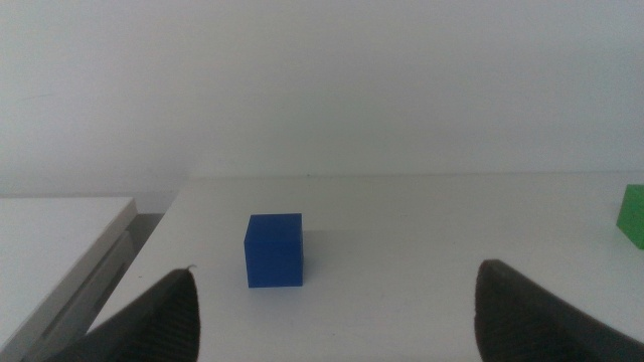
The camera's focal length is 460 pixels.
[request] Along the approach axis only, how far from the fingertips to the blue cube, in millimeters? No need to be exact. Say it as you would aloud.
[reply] two hundred fifty-seven millimetres
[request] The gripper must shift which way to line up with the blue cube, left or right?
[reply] left
